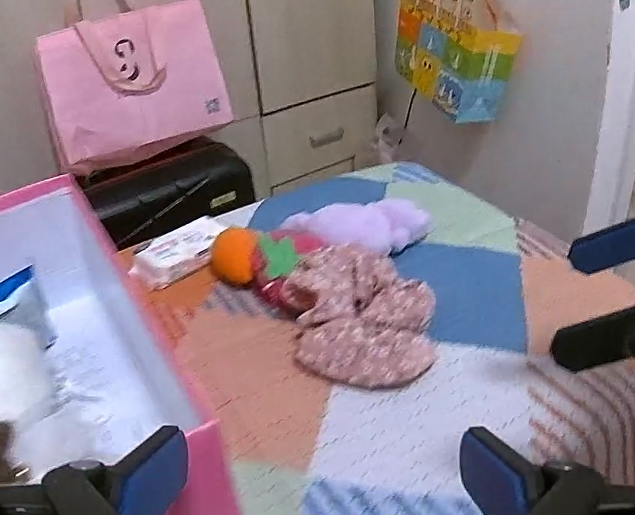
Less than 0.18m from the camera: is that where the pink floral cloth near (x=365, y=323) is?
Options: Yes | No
No

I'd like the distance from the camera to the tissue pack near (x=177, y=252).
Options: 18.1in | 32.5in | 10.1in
18.1in

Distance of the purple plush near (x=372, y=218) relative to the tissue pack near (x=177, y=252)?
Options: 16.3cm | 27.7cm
16.3cm

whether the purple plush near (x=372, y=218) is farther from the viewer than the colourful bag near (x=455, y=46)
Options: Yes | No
No

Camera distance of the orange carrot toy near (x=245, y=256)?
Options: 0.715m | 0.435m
0.435m

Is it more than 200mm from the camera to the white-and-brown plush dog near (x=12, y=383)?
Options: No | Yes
Yes

